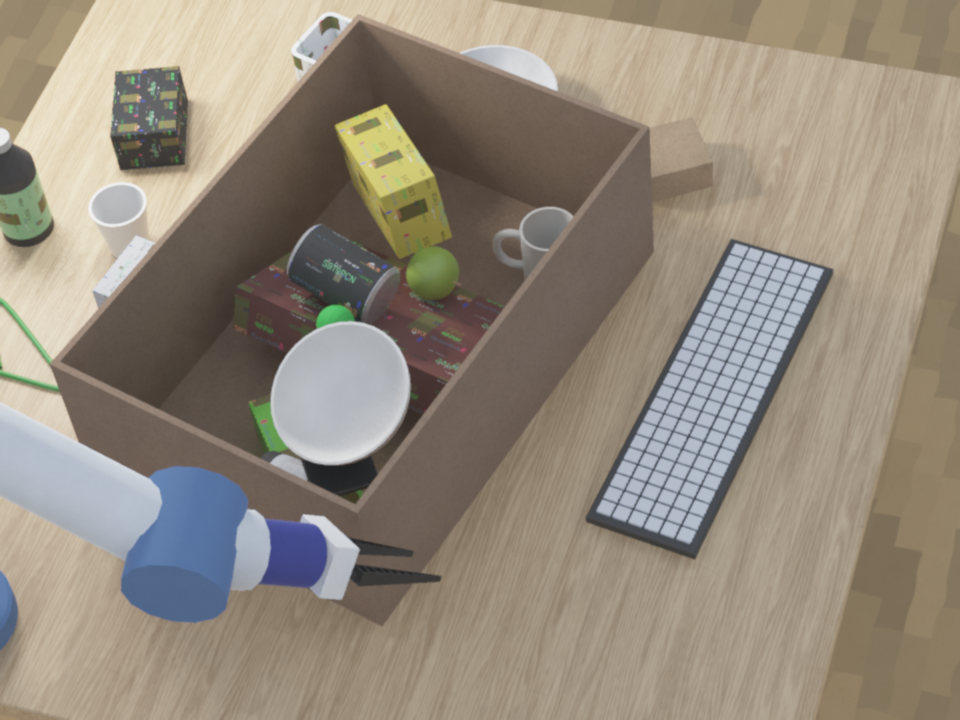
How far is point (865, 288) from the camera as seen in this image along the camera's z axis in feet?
9.085

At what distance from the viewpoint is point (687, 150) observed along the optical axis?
112.77 inches

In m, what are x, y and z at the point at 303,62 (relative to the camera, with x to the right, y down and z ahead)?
(-0.226, -0.382, 3.007)

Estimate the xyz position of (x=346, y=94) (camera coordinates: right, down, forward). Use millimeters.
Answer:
(-162, -322, 2843)

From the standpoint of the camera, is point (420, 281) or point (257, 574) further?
point (420, 281)

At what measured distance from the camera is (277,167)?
9.073 feet

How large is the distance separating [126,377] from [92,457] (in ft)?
1.536

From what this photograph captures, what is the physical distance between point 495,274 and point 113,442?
526mm

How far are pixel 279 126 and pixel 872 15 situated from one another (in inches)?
63.37

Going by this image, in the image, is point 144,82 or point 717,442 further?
point 144,82

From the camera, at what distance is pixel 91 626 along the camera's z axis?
2569 mm

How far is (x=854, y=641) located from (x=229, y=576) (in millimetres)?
1353

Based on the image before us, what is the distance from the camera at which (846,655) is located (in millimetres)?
3265

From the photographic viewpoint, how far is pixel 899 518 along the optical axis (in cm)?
339.6

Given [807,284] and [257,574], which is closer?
[257,574]

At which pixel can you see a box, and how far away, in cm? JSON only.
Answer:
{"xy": [393, 181], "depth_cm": 265.2}

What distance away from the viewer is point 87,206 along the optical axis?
2950 millimetres

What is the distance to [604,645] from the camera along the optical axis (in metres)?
2.502
